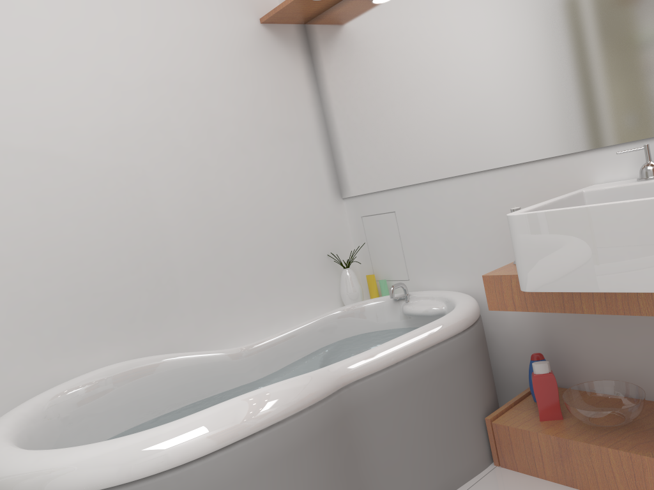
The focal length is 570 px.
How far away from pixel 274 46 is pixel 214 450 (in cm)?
200

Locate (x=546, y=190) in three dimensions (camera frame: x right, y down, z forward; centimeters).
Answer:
(79, -20, 204)

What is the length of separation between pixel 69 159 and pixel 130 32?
0.59m

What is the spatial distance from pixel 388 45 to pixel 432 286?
108cm

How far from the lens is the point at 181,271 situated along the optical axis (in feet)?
7.66

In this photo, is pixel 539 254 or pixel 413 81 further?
pixel 413 81

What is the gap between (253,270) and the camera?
2548 mm

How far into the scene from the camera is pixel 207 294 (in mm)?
2403

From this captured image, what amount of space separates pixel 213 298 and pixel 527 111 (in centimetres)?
145

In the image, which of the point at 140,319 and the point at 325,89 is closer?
the point at 140,319

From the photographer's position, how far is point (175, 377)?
2.11 m

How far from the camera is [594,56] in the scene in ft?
5.91

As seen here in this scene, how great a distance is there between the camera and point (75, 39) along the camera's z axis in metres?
2.13

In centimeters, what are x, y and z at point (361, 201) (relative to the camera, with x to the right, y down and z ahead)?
(17, -21, 280)

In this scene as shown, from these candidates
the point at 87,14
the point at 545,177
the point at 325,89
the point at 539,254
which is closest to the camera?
the point at 539,254

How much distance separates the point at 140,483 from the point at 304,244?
1630 millimetres

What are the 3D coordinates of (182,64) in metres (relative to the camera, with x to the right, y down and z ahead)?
(-0.61, -0.77, 2.40)

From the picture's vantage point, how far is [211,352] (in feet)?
7.12

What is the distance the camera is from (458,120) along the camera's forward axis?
225cm

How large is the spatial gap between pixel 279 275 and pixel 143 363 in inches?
30.6

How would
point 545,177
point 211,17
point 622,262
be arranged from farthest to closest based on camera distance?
point 211,17
point 545,177
point 622,262

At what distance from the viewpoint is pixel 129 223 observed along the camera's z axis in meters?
2.22
